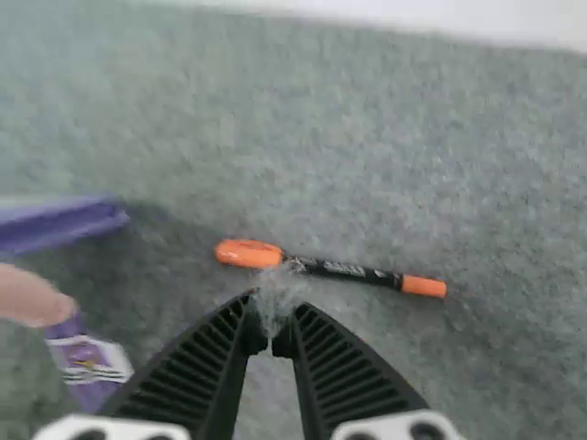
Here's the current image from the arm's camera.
[request] Please compute the straight-line distance between the surface at (x=506, y=422) and the pen at (x=344, y=269).
[reply] Approximately 12.1 cm
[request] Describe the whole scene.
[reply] An orange-and-black marker lies on a grey, carpet-like surface, with black gripper fingers in front of it. At the left, a fingertip and blurry purple objects come into view. A white strip runs along the top edge.
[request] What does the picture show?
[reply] A gripper's black fingers are near an orange-and-black marker on a grey surface, with a fingertip and purple objects at the left.
[request] Figure out whether the surface at (x=188, y=392) or the surface at (x=296, y=151) is nearer the camera.
[reply] The surface at (x=188, y=392)
[request] Say the depth of the surface at (x=486, y=249).
[reply] Approximately 27.0 cm
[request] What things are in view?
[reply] An orange-and-black marker, purple objects, a fingertip, gripper fingers
[request] How far is the pen at (x=344, y=269) from where the picture was taken?
[reply] Approximately 26.2 cm
